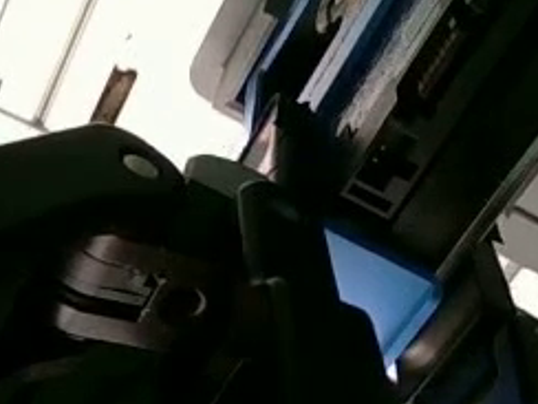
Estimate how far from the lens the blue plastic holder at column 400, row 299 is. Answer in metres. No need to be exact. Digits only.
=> 0.13
